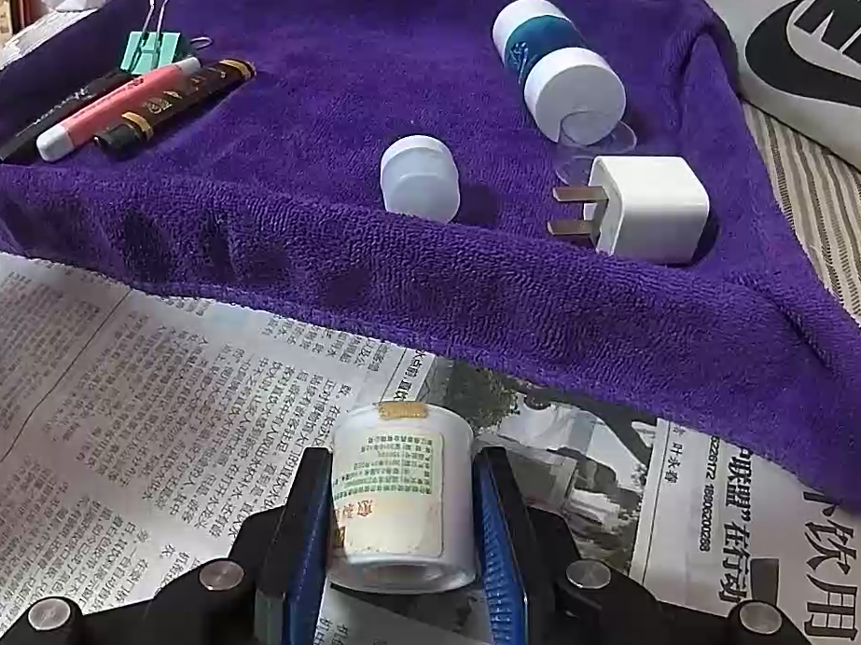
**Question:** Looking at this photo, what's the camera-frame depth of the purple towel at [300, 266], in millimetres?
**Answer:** Approx. 139 millimetres.

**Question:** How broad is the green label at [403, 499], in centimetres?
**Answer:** Approx. 1.9 centimetres.

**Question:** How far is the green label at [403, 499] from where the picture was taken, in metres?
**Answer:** Approx. 0.095 metres.

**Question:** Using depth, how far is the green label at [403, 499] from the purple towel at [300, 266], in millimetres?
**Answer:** Approx. 67 millimetres.

